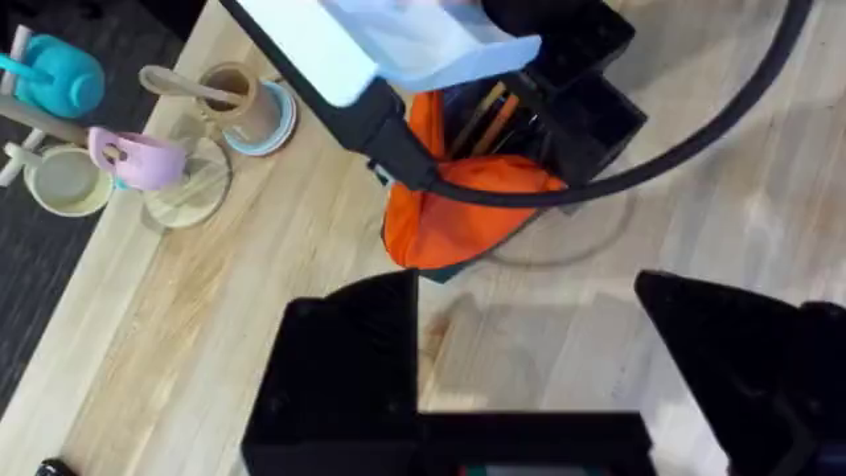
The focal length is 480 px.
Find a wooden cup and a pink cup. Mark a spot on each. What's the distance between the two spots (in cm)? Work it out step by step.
Wooden cup: at (247, 120), depth: about 44.5 cm
Pink cup: at (148, 165), depth: about 39.3 cm
Gap across the image: about 8.0 cm
Depth gap = 44.5 - 39.3 = 5.2 cm
Straight-line distance = sqrt(gap across the image^2 + depth gap^2) = sqrt(8.0^2 + 5.2^2) = 9.5 cm
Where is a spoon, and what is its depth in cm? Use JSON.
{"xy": [160, 79], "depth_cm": 40.9}
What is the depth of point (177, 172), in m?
0.417
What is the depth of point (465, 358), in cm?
40.2
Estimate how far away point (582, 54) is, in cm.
25.1
